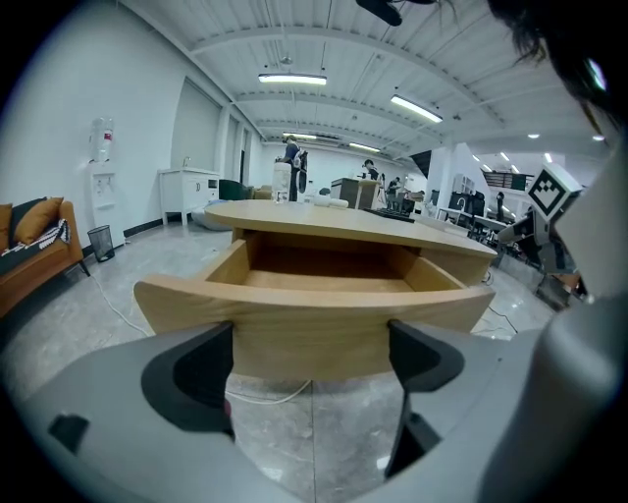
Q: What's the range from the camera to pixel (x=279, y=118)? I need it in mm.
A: 3741
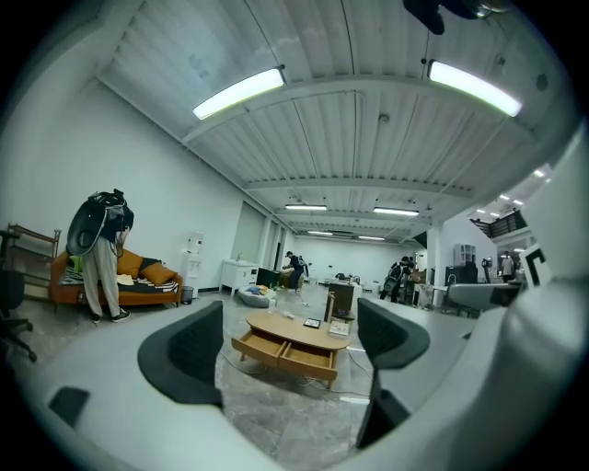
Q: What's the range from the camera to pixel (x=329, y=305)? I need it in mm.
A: 2420
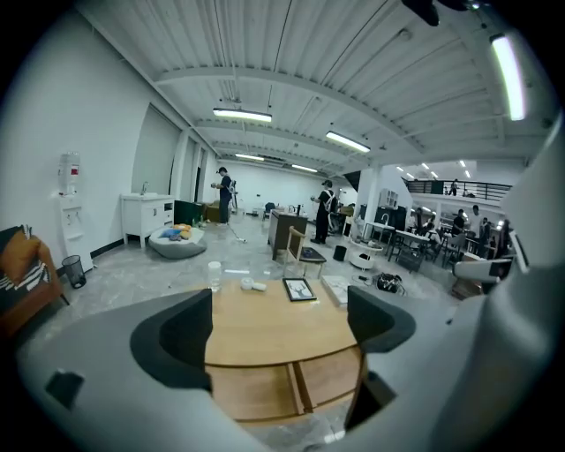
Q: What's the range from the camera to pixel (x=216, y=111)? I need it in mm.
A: 1961
